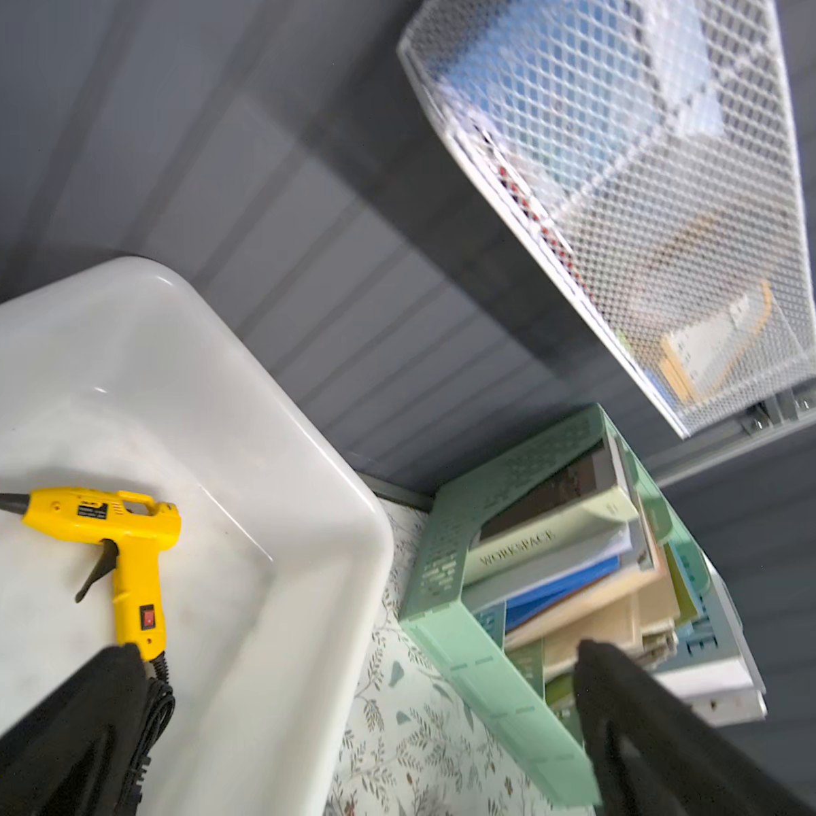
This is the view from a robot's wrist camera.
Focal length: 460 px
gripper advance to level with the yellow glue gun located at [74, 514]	19.0 centimetres
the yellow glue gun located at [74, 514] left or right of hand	Left
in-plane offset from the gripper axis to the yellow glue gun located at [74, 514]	19.3 centimetres left, 11.8 centimetres down
